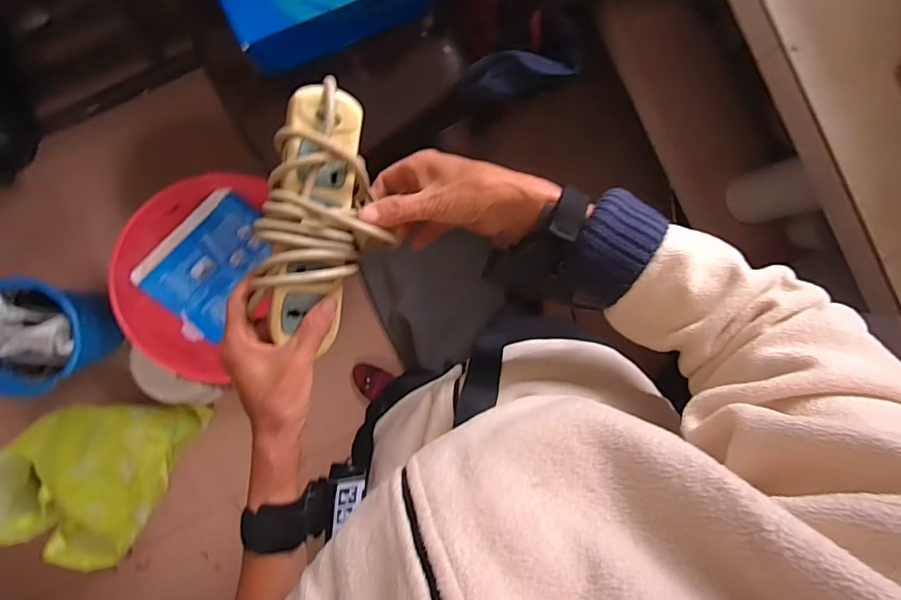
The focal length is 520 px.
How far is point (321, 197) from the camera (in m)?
0.38
